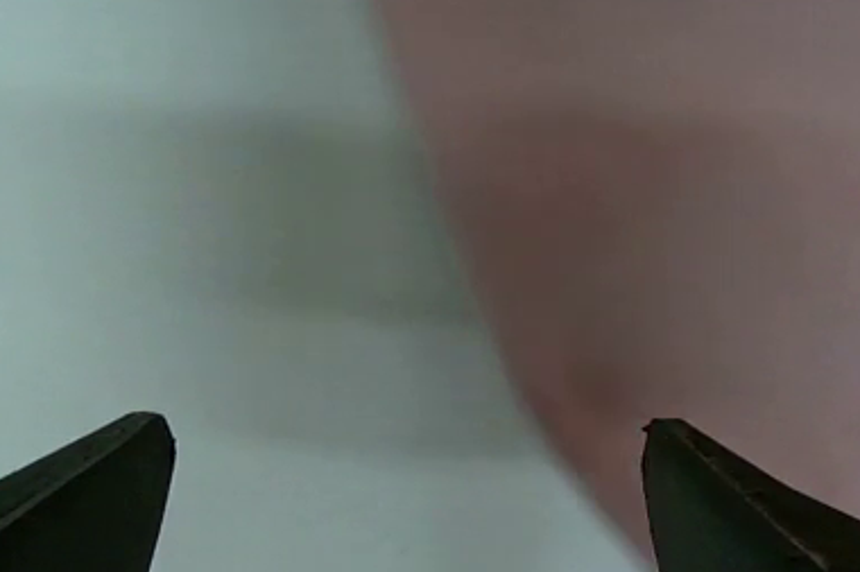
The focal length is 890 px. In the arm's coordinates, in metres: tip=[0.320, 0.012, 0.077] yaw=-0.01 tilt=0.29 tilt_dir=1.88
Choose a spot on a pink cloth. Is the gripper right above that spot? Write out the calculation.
Pink cloth: at (813, 125)
Where the gripper would land: (441, 236)
Offset right in the picture ≈ 0.077 m
Offset up in the picture ≈ 0.031 m
Picture right, in the arm's axes = (cos(yaw), sin(yaw)) = (cos(-0.01), sin(-0.01)) = (1.000, -0.010)
Picture up, in the arm's axes = (-sin(yaw), cos(yaw)) = (0.010, 1.000)
Move = offset right × picture right + offset up × picture up = 0.077 × (1.000, -0.010) + 0.031 × (0.010, 1.000) = (0.077, 0.030) m
New position = tip + move = (0.320, 0.012) + (0.077, 0.030) = (0.397, 0.042) m
Length of the move = √(0.077² + 0.030²) = 0.083 m
Lined up (within 0.02 m)? 0.083 ≥ 0.02, so no
